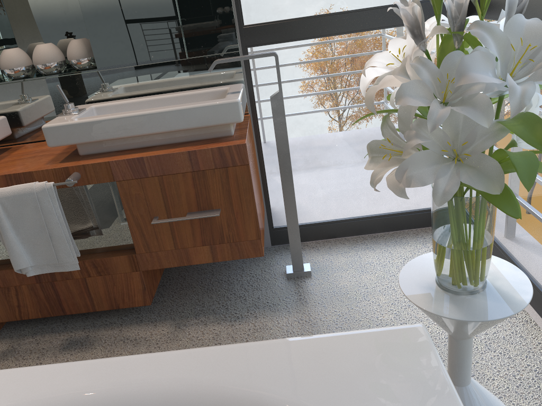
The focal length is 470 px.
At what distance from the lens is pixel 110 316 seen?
2.05m

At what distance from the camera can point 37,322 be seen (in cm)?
208

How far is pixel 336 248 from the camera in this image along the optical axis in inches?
91.4

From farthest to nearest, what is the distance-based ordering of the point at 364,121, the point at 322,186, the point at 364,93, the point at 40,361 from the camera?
the point at 322,186
the point at 364,121
the point at 40,361
the point at 364,93

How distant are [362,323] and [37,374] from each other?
1.16m

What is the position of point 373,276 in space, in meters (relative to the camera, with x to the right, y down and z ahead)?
(0.45, 0.35, 2.06)

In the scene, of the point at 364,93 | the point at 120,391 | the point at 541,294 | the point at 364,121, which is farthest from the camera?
the point at 364,121

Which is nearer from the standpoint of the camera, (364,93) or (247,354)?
(247,354)

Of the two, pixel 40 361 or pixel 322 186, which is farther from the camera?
pixel 322 186

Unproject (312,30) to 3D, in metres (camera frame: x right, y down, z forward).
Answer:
(0.18, -0.72, 2.02)

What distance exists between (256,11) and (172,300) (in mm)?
2942

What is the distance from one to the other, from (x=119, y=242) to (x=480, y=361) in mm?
1409

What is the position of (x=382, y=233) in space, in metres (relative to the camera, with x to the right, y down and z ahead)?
(0.57, 0.18, 2.40)

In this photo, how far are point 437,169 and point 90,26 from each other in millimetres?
1639

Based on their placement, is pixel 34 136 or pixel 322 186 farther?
pixel 322 186

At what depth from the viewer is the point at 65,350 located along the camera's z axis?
6.15 feet

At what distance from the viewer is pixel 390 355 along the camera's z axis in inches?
36.8

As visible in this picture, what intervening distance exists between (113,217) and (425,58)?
140cm

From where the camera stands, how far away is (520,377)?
146cm

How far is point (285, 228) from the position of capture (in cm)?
239

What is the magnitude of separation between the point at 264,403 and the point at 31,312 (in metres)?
1.52

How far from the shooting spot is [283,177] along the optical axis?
1.96 meters

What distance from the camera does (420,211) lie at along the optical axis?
2.36m
